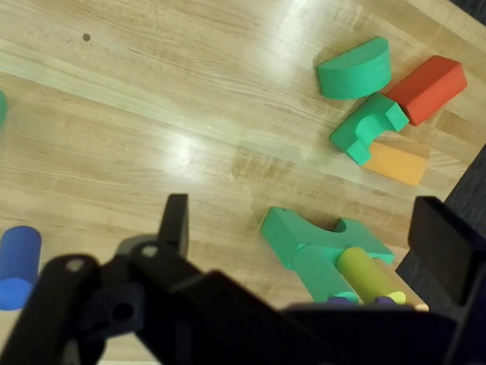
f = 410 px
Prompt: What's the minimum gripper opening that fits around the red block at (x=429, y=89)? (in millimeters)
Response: Approximately 52 millimeters.

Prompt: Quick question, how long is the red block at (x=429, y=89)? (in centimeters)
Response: Estimated 7.8 centimeters.

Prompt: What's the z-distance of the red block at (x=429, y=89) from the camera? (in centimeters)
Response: Roughly 45.0 centimeters.

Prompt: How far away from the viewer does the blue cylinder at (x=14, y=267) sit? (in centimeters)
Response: It's roughly 36.2 centimeters from the lens.

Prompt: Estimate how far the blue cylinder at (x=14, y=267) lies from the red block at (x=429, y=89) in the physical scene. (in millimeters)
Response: I'd say 455 millimeters.

